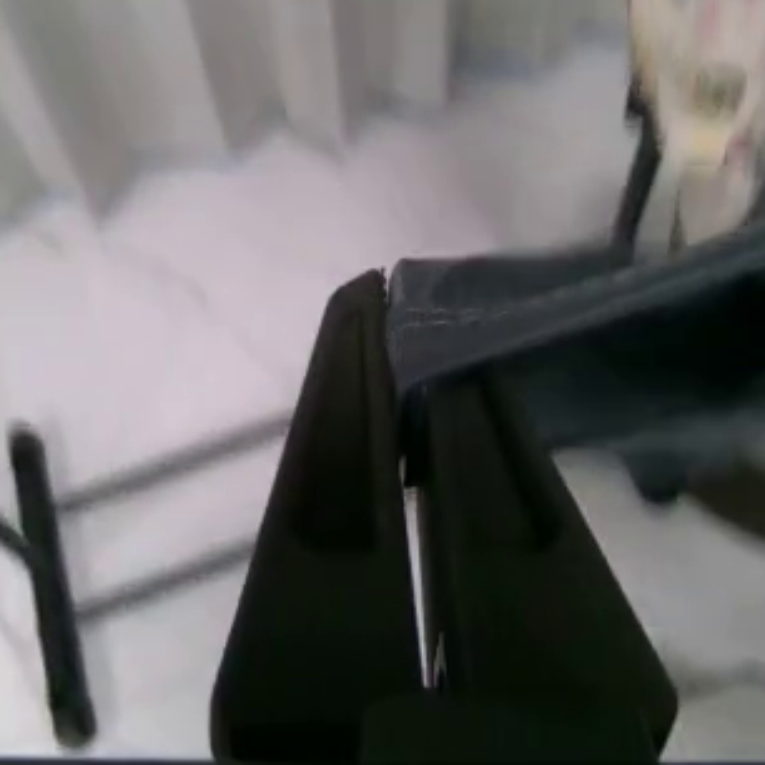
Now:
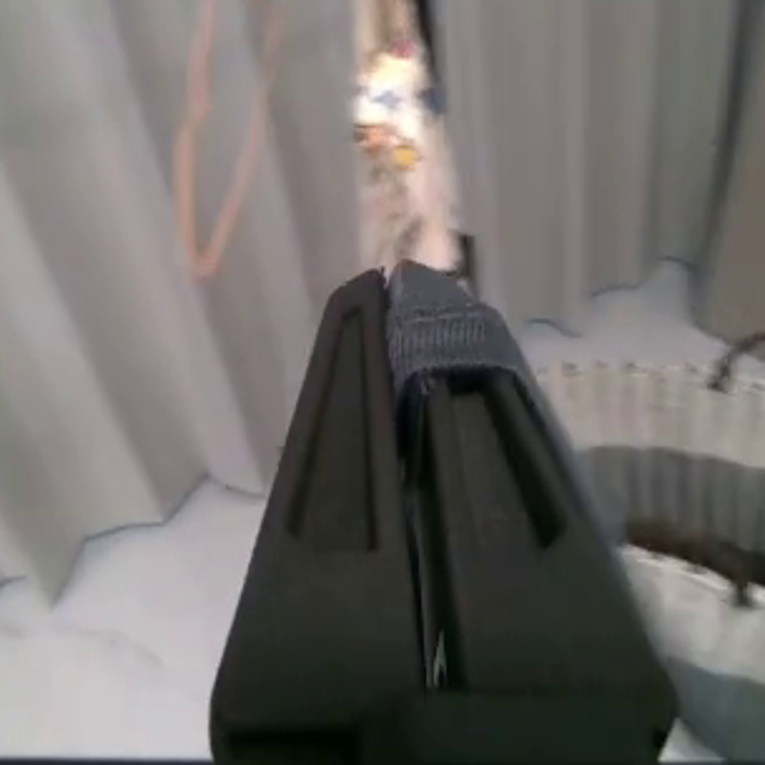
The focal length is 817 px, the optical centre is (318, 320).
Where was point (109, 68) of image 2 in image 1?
out of view
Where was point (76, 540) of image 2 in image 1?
[127, 153]
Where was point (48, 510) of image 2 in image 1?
[103, 117]
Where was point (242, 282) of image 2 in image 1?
out of view
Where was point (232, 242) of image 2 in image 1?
out of view
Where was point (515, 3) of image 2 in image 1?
out of view
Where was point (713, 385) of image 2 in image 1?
out of view
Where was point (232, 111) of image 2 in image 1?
out of view
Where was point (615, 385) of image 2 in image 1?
out of view
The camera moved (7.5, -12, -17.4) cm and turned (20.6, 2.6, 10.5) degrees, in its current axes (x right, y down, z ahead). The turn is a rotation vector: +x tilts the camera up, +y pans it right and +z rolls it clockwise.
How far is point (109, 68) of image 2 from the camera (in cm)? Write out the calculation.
Match in image 1: out of view, so can't triangulate
Depth ≈ 111.3 cm
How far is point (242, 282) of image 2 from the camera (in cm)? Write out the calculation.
Match in image 1: out of view, so can't triangulate
Depth ≈ 135.2 cm
